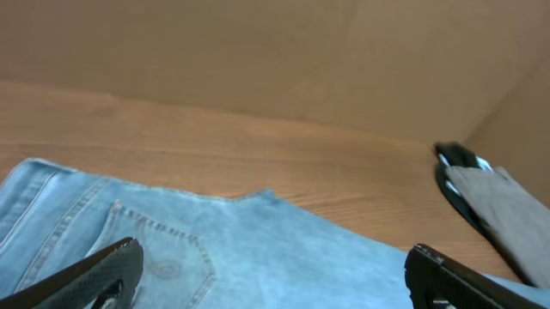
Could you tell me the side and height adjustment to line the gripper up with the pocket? 11.7 cm to the left, 20.9 cm down.
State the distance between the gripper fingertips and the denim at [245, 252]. 31.7 cm.
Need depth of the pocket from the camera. 33.6 cm.
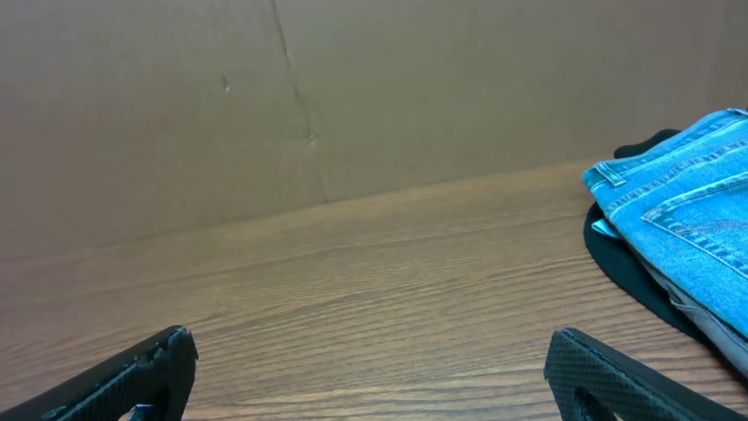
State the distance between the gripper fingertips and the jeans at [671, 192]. 40.2 cm.
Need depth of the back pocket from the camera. 33.4 cm.
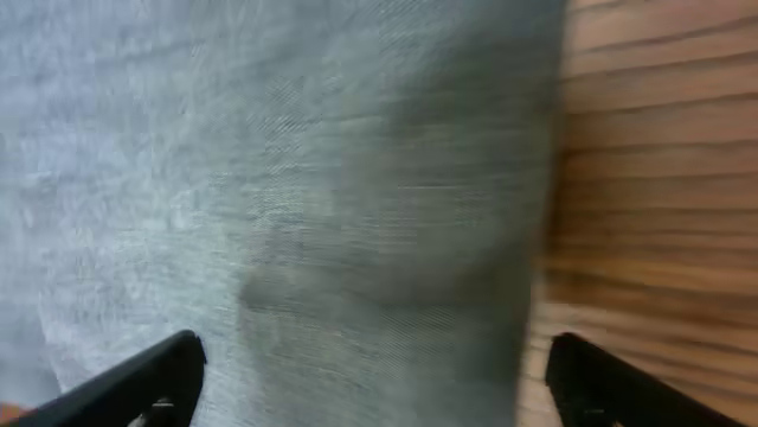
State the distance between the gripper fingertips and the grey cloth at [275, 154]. 7.2 cm.
